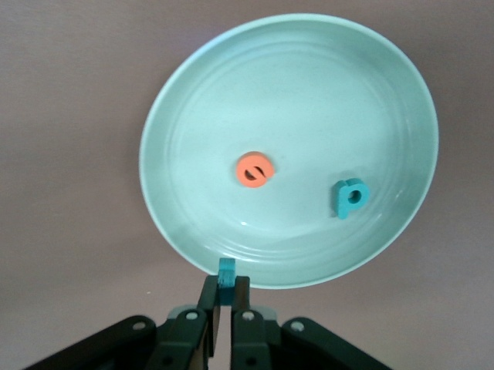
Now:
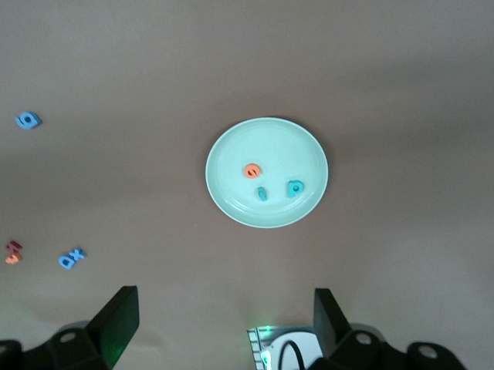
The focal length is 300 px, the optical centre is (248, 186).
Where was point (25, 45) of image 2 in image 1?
out of view
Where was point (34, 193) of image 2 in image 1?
out of view
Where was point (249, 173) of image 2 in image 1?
[249, 174]
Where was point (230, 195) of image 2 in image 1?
[210, 228]
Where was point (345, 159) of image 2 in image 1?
[462, 118]
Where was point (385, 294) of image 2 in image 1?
out of view
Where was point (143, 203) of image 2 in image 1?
[28, 264]
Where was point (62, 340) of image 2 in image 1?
on the gripper
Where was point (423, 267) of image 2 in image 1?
out of view
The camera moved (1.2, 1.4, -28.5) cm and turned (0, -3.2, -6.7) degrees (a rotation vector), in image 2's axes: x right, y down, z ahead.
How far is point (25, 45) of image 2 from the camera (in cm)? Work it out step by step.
Same point in image 1: out of view, so can't triangulate
Depth by eye: about 43.6 cm
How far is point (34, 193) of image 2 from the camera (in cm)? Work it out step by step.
Same point in image 1: out of view, so can't triangulate
Depth by eye: about 55.4 cm
